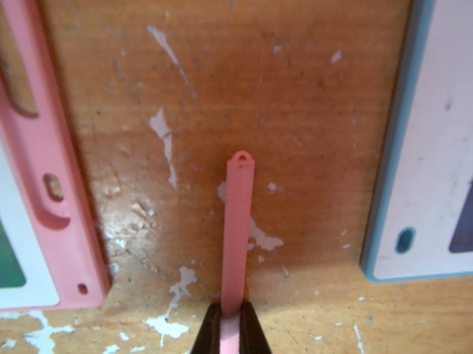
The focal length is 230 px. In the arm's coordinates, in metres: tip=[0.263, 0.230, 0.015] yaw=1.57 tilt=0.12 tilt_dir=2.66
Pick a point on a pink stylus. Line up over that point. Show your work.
Pink stylus: at (241, 163)
Spot straight below the gripper: (233, 317)
Gap right in the image ≈ 0.002 m
Gap up in the image ≈ 0.063 m
Image right, in the arm's axes = (cos(yaw), sin(yaw)) = (cos(1.57), sin(1.57)) = (0.001, 1.000)
Image up, in the arm's axes = (-sin(yaw), cos(yaw)) = (-1.000, 0.001)
Move = gap right × image right + gap up × image up = 0.002 × (0.001, 1.000) + 0.063 × (-1.000, 0.001) = (-0.063, 0.002) m
Target = tip + move = (0.263, 0.230) + (-0.063, 0.002) = (0.200, 0.232) m
Length of the move = √((-0.063)² + 0.002²) = 0.063 m
Lined up to begin with (within 0.02 m)? 0.063 ≥ 0.02, so no
